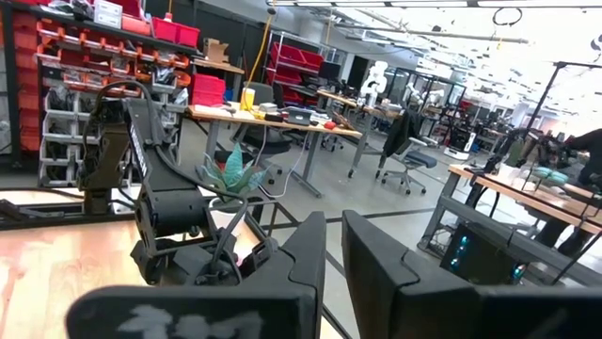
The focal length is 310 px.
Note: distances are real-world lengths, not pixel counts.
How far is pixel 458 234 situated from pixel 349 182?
179.9 centimetres

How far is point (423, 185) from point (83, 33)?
4.236 metres

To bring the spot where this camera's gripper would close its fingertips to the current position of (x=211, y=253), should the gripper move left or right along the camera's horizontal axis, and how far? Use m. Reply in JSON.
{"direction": "left", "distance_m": 0.116}

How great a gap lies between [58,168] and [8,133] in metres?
0.509

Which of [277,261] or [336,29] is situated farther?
[336,29]

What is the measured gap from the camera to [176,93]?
2.171m

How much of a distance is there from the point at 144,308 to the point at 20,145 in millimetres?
2858

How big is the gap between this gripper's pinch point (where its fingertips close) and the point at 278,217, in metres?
2.640

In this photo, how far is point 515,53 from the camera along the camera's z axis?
4.466 metres

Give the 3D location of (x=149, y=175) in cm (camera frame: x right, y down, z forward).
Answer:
(-18.4, 0.4, 36.3)

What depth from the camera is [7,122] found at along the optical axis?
2.103 m

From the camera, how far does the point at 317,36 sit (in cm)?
556.1

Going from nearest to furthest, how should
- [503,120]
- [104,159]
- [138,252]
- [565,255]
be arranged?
[138,252] < [104,159] < [565,255] < [503,120]

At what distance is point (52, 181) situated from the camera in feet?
6.689

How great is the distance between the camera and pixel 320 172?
408.9cm

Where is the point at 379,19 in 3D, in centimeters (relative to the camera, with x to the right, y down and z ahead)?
(129.7, -256.9, 508.1)

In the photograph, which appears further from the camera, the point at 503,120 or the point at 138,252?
the point at 503,120

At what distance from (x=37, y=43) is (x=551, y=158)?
11.984ft

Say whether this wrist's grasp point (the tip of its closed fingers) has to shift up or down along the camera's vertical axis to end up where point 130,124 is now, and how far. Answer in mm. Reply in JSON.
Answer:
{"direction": "up", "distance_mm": 86}

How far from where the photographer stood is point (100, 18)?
180.1 cm

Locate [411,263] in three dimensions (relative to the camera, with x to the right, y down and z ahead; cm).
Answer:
(2.4, 2.0, 6.7)

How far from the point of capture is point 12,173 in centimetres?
208.7

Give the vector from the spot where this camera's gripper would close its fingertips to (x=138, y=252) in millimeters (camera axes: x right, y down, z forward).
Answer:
(-211, 80, 261)

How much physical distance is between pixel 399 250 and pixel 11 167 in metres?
2.942

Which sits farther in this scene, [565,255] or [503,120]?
[503,120]

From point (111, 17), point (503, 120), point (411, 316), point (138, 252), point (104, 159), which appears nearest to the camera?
point (411, 316)

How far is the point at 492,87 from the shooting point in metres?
4.791
